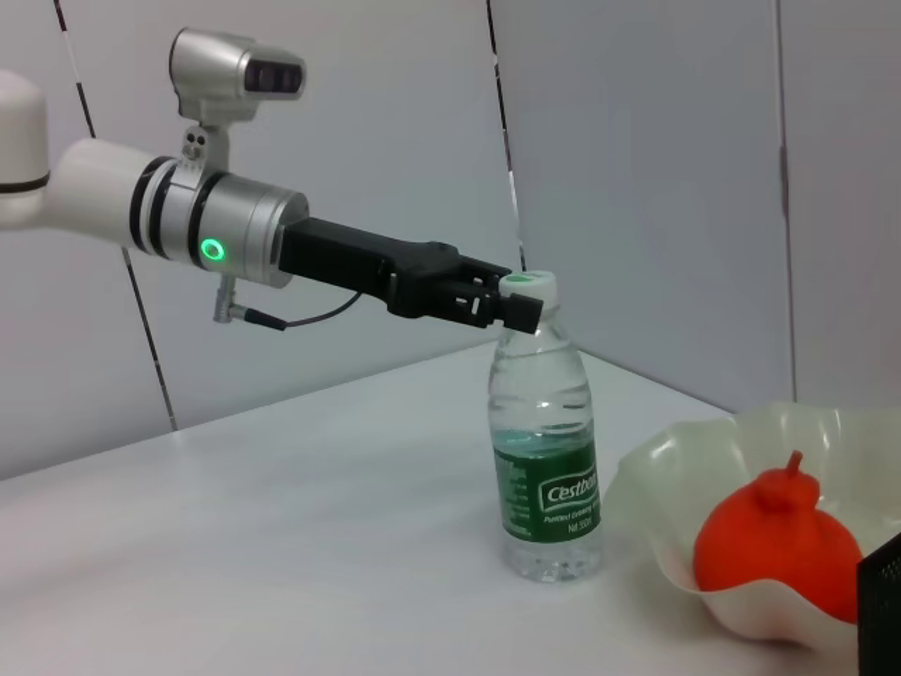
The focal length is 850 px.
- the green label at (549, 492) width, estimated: 2.2 inches
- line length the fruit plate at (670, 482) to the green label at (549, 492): 3.9 inches
